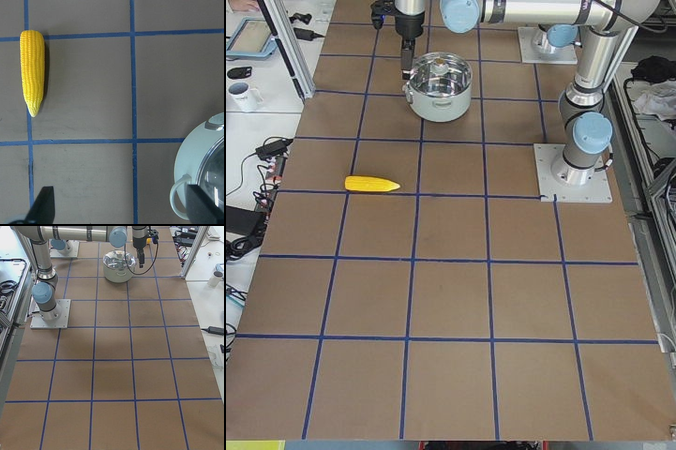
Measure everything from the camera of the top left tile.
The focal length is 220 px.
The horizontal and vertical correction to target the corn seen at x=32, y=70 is 156 mm left and 115 mm up.
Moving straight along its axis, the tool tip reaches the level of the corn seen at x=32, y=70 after 304 mm.
